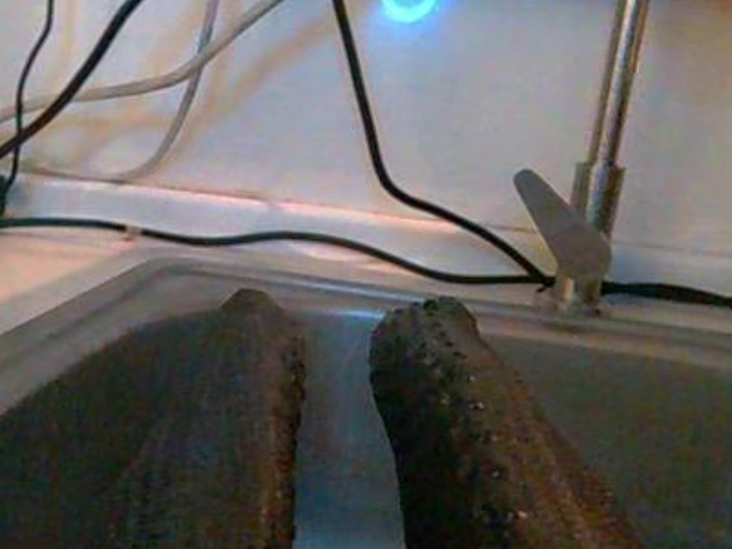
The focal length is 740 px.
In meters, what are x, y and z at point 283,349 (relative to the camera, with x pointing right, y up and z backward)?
(-0.010, -0.009, -0.089)

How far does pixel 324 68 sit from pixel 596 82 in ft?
0.557

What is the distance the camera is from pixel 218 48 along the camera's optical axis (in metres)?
0.433

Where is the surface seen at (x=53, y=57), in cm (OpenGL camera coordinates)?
(-22.0, 15.3, -49.6)

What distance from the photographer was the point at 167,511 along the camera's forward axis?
0.198ft

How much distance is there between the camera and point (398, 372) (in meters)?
0.089

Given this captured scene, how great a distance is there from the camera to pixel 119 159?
516mm

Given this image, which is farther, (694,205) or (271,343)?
(694,205)

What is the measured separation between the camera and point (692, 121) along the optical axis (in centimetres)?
47.8

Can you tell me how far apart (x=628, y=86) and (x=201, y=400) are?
1.319ft

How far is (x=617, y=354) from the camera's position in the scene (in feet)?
1.358

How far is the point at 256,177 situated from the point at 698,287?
29.9 cm

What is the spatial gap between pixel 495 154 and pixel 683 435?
199mm

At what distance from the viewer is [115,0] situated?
48.1 cm

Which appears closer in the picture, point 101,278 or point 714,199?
point 101,278

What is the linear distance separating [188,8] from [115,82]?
0.074 meters

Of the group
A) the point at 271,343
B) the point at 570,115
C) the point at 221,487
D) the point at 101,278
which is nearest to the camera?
the point at 221,487

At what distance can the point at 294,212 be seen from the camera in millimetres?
507

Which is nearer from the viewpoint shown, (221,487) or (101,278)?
(221,487)

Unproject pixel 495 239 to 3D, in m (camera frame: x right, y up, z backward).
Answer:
(0.079, 0.022, -0.470)

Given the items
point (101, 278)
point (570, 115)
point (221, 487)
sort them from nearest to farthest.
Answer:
point (221, 487) < point (101, 278) < point (570, 115)

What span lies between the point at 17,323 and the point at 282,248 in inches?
8.37

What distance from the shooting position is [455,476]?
0.234 ft
